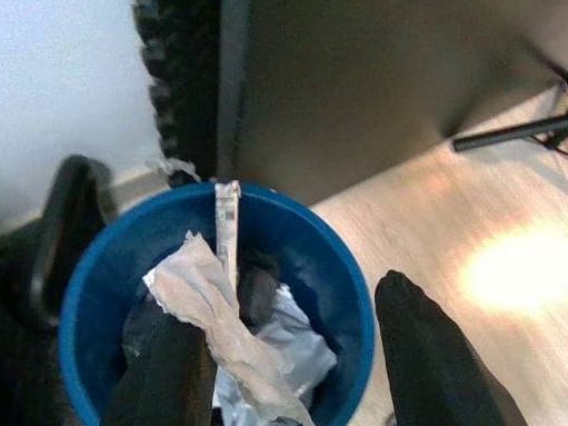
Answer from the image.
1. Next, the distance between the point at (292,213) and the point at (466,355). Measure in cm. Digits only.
42.9
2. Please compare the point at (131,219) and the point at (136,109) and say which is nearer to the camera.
point at (131,219)
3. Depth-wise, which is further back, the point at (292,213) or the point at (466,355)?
point at (292,213)
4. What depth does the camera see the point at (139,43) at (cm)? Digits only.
49.1
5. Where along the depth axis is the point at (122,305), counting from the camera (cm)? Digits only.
58.4
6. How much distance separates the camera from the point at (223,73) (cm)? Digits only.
37.8
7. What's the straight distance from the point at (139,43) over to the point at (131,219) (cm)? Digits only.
19.5
